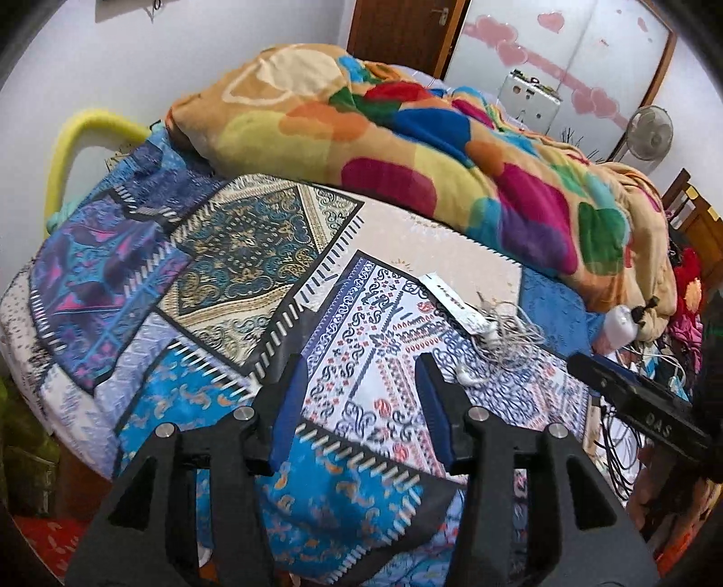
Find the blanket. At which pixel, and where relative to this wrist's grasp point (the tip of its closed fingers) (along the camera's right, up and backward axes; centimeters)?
(406, 135), offset (7.6, 29.6, -27.7)

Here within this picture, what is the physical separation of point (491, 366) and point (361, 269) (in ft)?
0.537

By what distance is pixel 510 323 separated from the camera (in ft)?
0.895

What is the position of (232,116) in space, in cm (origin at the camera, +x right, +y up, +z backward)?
(-22.3, 30.3, -37.3)

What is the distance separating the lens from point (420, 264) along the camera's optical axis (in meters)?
0.296

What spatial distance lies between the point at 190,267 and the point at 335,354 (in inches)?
7.01

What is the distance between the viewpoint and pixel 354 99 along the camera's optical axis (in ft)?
1.540

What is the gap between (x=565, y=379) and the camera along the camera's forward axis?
0.806ft

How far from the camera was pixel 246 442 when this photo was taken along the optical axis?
2.67 inches

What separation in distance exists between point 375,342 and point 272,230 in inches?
6.57

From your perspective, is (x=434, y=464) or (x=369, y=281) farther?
(x=369, y=281)

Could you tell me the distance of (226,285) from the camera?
0.248 metres

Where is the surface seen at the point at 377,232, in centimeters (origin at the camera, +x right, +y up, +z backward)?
(1.8, 6.8, -31.2)

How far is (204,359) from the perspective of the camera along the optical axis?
20.7cm

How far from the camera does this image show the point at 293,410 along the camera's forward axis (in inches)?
3.60

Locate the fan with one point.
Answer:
(651,137)

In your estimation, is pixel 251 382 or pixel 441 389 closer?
pixel 441 389

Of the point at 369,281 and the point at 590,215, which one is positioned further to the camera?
the point at 590,215

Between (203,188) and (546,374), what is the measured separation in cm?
47.5
